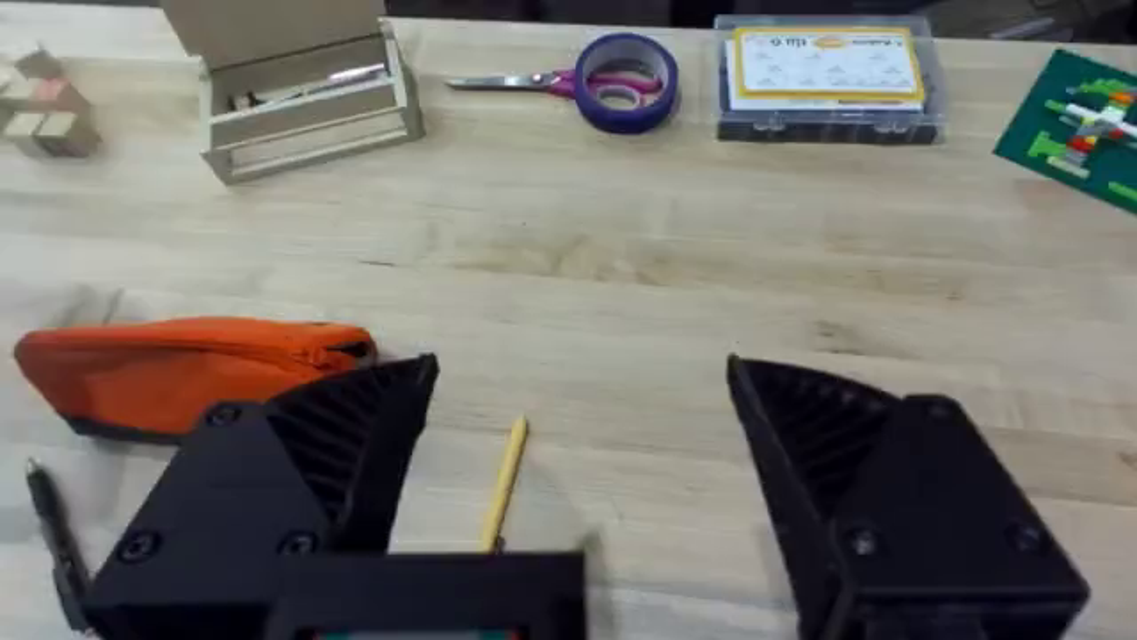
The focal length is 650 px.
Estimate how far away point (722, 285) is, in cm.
51.4
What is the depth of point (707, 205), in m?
0.554
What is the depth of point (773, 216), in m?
0.545
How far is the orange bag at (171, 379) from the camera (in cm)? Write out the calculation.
Real size ≈ 22.5 cm
Edges: (37, 390), (357, 365)
Size in pixels = √((357 − 37)² + (390 − 365)²) = 321 px
Distance = focal length × real size / size in pixels = 650 × 22.5 / 321 = 45.6 cm
